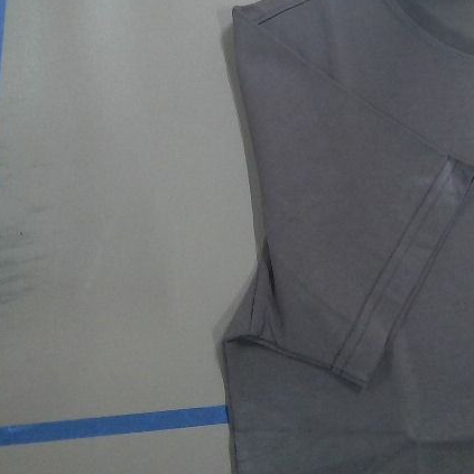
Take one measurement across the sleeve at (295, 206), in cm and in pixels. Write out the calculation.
True span: about 19.4 cm
Endpoints: (226, 341), (353, 95)
Apparent span = sqrt((353 - 226)^2 + (341 - 95)^2) = 277 px
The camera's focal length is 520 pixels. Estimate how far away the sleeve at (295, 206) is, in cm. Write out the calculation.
Distance from the camera = focal length * true span / apparent span = 520 * 19.4 / 277 = 36.4 cm
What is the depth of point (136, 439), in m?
0.293
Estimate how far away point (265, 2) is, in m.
0.397
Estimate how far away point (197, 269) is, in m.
0.327
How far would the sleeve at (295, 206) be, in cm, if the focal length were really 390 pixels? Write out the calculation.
Distance from the camera = focal length * true span / apparent span = 390 * 19.4 / 277 = 27.3 cm
